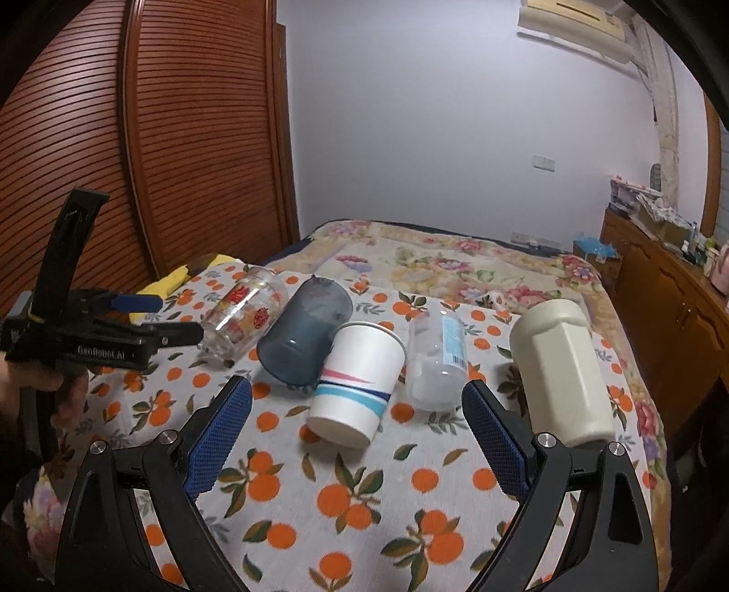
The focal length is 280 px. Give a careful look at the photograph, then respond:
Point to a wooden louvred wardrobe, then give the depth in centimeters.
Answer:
(151, 137), 55.1 centimeters

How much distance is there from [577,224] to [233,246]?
2.303 meters

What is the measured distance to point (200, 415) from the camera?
0.080 metres

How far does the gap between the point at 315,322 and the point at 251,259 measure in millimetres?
1015

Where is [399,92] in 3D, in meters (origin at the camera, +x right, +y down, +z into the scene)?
(0.303, -1.497, 1.572)

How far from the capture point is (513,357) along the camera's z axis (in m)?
0.246

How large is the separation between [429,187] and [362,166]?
54.1 centimetres

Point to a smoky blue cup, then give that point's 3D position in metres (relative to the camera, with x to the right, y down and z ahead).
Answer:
[303, 335], at (-0.047, 0.029, 0.241)

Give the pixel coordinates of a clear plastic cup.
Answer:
(435,360)

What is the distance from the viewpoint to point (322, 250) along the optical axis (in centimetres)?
112.4

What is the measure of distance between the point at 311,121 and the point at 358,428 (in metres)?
2.338

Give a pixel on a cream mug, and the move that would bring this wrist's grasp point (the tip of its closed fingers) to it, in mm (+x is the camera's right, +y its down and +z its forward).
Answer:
[563, 374], offset (160, 20, 41)

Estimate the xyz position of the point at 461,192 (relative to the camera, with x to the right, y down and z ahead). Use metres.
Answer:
(0.769, -0.808, 1.863)

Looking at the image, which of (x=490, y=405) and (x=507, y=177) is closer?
(x=490, y=405)

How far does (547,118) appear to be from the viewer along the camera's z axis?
1290mm

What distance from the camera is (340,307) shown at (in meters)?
0.284

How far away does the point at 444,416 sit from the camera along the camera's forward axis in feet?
0.744

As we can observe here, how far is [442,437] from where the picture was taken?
0.688 feet

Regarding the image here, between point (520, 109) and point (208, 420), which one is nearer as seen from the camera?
point (208, 420)

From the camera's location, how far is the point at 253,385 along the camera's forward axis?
259mm

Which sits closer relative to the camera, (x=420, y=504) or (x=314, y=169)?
(x=420, y=504)
